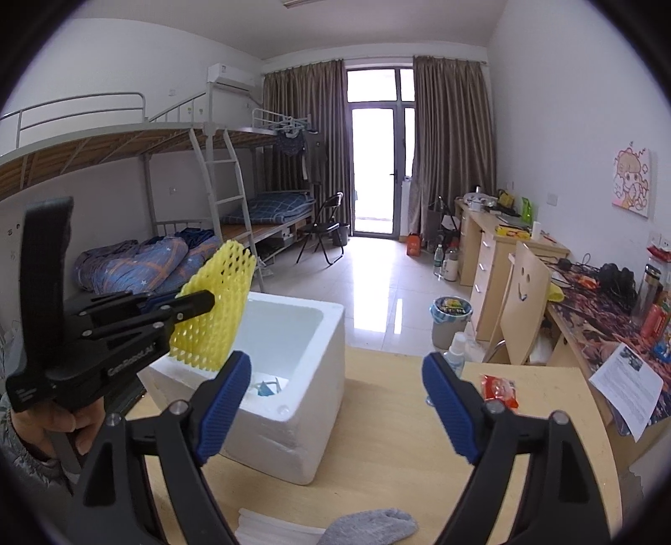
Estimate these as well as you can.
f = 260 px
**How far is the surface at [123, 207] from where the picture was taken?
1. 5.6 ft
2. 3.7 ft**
1. 5.6 ft

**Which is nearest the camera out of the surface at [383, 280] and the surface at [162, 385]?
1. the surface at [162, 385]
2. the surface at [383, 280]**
1. the surface at [162, 385]

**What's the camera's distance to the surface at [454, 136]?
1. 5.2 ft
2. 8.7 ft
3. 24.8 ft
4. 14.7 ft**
2. 8.7 ft

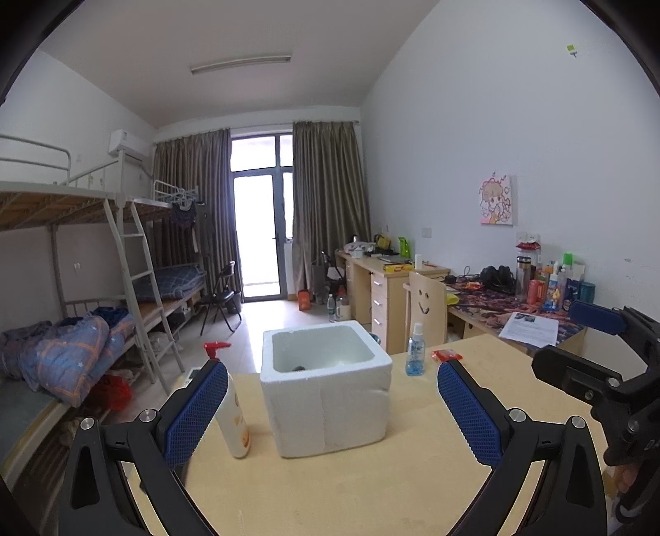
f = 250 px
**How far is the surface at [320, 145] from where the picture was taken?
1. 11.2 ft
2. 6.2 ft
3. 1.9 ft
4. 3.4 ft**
1. 11.2 ft

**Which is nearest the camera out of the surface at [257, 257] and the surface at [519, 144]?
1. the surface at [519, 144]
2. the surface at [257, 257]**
1. the surface at [519, 144]

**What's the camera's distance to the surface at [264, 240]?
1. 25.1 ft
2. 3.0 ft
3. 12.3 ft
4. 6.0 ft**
3. 12.3 ft

